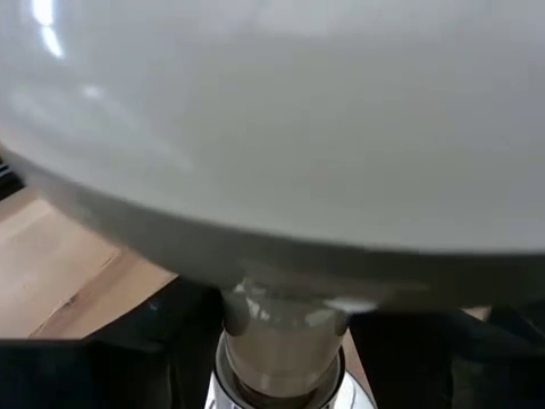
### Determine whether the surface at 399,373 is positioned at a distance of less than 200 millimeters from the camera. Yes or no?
Yes

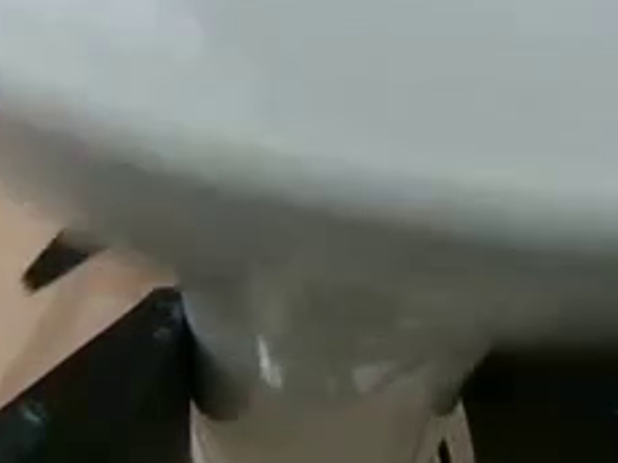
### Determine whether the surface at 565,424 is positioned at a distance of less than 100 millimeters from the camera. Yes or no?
Yes

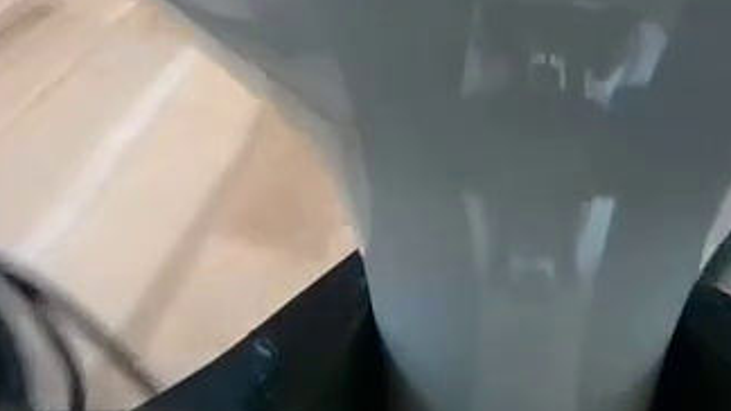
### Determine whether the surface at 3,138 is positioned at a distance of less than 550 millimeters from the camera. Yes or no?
Yes

